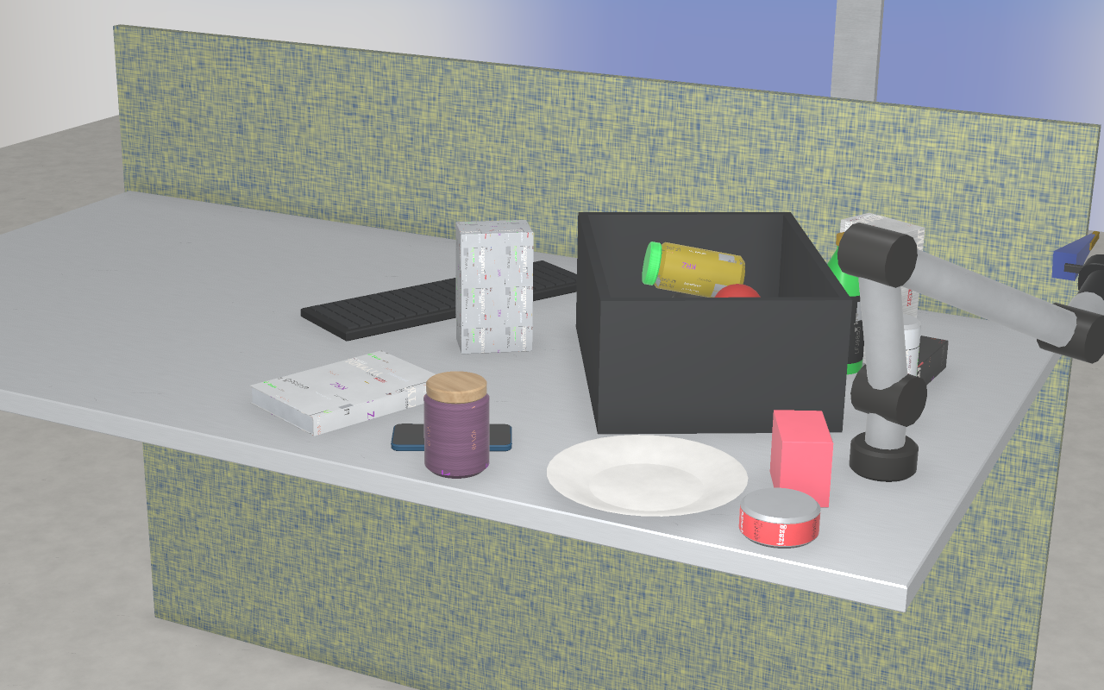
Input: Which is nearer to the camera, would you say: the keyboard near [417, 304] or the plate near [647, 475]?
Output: the plate
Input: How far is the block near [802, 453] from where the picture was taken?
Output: around 1.88 m
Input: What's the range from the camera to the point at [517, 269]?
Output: around 2.32 m
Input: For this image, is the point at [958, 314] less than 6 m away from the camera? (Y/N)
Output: Y
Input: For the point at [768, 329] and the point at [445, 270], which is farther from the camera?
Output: the point at [445, 270]
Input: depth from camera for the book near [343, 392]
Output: around 2.14 m
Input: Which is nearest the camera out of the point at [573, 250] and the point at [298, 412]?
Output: the point at [298, 412]
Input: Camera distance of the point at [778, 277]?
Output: around 2.44 m
